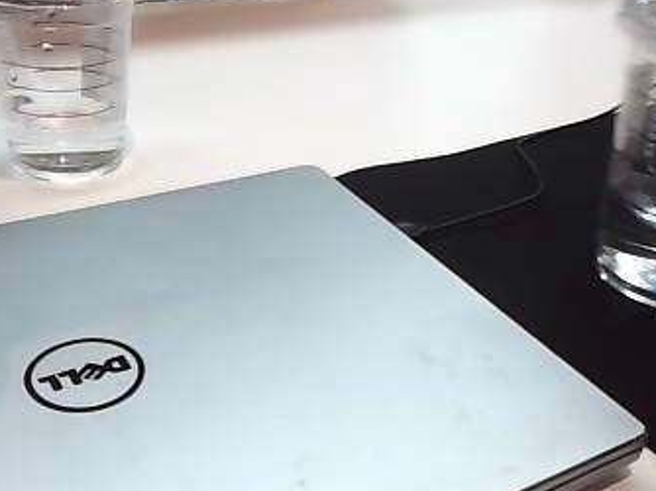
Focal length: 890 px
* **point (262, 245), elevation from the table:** 0.8 inches.
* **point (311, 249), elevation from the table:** 0.8 inches.
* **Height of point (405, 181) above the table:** 0.0 inches.
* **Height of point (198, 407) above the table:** 0.8 inches.
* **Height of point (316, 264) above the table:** 0.8 inches.
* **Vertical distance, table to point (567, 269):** 0.0 inches.
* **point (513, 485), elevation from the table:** 0.7 inches.
